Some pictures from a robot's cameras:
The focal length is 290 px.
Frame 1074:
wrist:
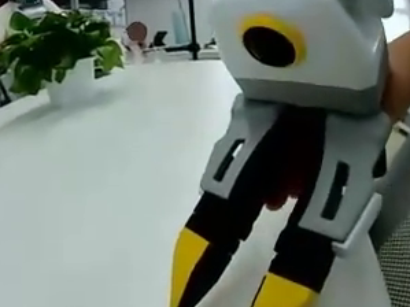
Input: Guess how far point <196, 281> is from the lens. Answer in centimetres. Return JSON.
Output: {"result_cm": 13.5}
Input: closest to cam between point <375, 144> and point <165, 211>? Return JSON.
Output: {"result": "point <375, 144>"}
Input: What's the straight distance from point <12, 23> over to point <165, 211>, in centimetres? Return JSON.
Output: {"result_cm": 74.5}
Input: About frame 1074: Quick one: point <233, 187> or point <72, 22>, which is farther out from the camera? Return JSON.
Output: {"result": "point <72, 22>"}
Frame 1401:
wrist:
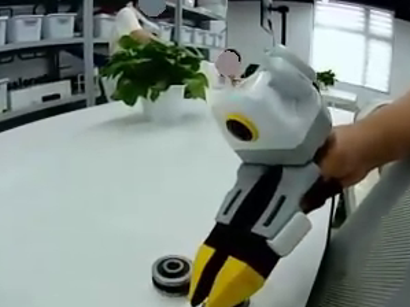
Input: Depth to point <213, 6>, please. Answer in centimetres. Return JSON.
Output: {"result_cm": 429.1}
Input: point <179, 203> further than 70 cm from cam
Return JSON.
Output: {"result": false}
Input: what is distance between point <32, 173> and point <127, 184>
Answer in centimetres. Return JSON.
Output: {"result_cm": 23.8}
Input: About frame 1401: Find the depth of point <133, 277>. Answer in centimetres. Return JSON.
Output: {"result_cm": 26.4}
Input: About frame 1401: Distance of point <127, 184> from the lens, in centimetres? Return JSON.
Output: {"result_cm": 48.3}
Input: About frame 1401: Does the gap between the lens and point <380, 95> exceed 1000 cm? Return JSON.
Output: {"result": false}
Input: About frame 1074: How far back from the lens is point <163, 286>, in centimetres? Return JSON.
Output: {"result_cm": 16.9}
